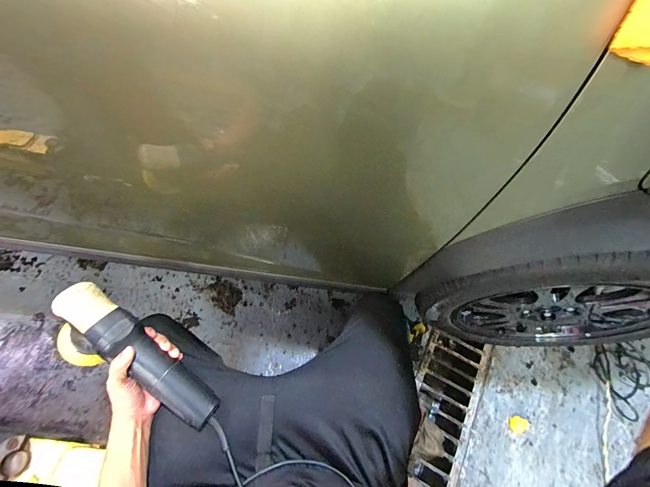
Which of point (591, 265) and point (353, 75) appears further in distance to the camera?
point (353, 75)

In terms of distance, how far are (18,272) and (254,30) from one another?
1379 millimetres

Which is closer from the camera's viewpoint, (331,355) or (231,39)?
(331,355)

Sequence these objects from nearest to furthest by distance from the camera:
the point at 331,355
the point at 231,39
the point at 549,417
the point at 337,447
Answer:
the point at 337,447, the point at 331,355, the point at 549,417, the point at 231,39

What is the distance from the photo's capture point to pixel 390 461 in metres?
0.51

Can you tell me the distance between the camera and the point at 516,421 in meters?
0.93

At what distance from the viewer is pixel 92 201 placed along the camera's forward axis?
1099mm

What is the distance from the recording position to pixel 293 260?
1182 millimetres

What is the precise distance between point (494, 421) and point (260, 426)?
0.79 metres

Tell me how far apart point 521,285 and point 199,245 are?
3.357 feet

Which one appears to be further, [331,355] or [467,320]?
[467,320]

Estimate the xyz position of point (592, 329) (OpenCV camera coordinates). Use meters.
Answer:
(0.777, 0.251, 0.882)

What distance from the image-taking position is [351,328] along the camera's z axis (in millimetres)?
651

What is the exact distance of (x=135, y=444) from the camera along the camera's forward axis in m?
0.46

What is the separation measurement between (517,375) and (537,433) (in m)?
0.17

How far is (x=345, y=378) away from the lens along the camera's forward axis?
0.58 metres

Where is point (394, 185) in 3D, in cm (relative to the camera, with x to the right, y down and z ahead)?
(26.4, -22.0, 115.0)

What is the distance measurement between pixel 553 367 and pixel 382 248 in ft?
2.28

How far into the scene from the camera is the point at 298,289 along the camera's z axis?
1093 millimetres

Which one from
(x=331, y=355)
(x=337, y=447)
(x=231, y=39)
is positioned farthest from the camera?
(x=231, y=39)

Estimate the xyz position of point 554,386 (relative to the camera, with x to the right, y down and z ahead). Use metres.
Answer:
(0.759, 0.475, 1.007)

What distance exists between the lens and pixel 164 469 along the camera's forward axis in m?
0.46

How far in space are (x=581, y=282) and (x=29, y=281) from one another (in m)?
1.56
